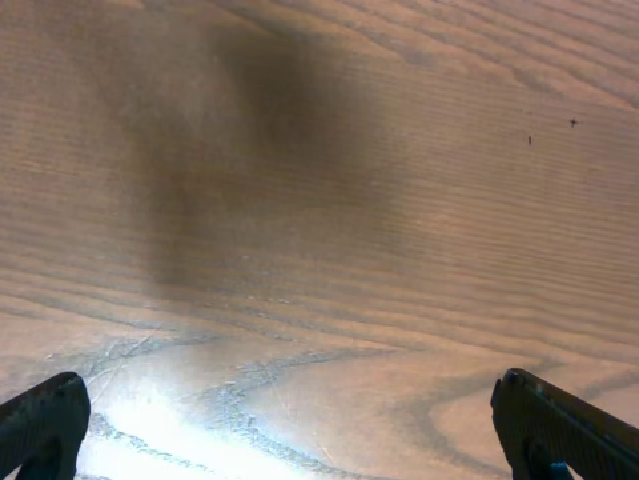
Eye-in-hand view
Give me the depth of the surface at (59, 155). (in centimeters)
Roughly 22.5 centimeters
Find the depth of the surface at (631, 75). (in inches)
Roughly 12.9 inches
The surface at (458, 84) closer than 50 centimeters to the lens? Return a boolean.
True
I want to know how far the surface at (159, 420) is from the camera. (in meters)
Roughly 0.225 meters
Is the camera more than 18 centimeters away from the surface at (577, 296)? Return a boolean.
True
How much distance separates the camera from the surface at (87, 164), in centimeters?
Roughly 22.8 centimeters
